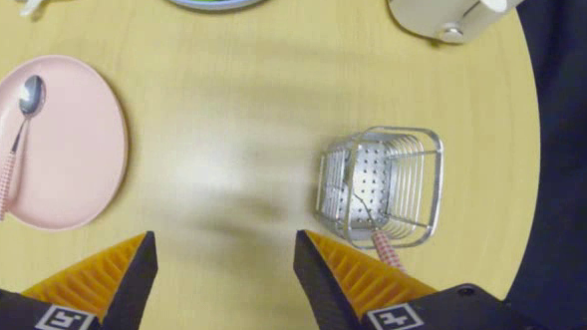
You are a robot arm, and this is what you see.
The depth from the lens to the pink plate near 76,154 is 28.8 centimeters.
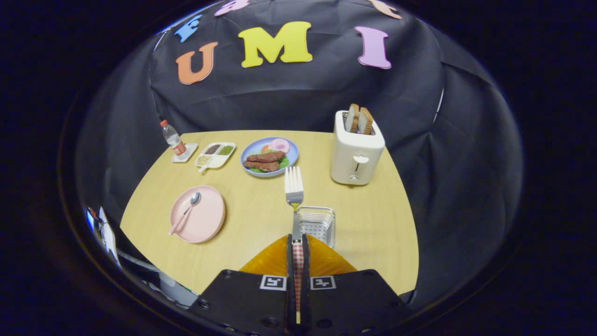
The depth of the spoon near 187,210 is 34.1 centimeters.
